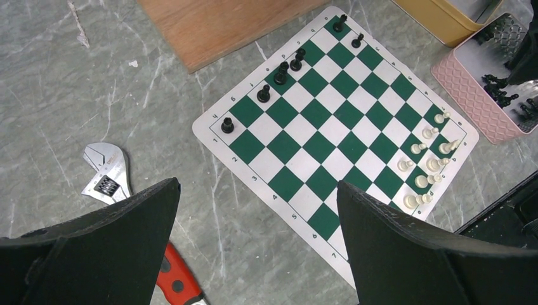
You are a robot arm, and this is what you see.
Input: Would the black chessmen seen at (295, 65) survive a crop that discards everything to the left of the gripper? Return JSON.
Output: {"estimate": "yes"}
Input: A stop to keep the black pawn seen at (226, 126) from being shoved away by the gripper should go on which side of the black pawn, left or right, in the camera's view? Return JSON.
Output: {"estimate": "left"}
Input: If this image were a map with north pointing down, which of the black pawn or the black chessmen would lie further north? Return JSON.
Output: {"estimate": "the black pawn"}
